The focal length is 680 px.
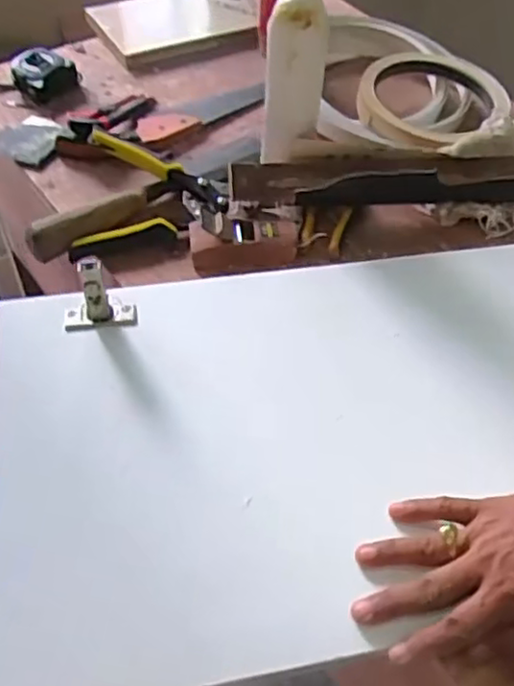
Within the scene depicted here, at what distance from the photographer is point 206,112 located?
3.019ft

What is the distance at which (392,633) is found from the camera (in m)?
0.456

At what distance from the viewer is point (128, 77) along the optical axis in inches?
36.40

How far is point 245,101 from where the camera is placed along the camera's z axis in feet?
3.014

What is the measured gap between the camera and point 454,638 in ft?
1.434

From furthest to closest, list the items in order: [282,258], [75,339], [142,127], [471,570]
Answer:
[142,127] > [282,258] > [75,339] > [471,570]

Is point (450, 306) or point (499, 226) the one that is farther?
point (499, 226)

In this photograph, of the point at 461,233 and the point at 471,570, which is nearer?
the point at 471,570

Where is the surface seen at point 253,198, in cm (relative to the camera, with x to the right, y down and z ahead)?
(-0.3, -15.5, 72.6)

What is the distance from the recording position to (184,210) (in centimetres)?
72.5

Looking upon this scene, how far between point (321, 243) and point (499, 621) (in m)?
0.403

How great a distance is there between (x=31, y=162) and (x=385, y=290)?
436 millimetres

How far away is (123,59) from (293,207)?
0.388m

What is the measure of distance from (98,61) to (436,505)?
2.509ft

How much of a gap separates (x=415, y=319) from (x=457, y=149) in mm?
239

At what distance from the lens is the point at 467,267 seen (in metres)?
0.684

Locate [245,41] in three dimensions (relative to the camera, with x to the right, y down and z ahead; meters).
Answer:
(-0.016, -0.443, 0.998)

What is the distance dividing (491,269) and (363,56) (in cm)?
47.1

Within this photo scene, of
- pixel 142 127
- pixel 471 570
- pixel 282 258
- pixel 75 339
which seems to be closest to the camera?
pixel 471 570

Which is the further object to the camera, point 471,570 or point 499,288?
point 499,288

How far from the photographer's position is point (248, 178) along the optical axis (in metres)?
0.717

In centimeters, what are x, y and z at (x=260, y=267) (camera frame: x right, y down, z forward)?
(0.4, -7.7, 69.5)

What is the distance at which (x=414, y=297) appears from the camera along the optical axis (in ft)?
2.161
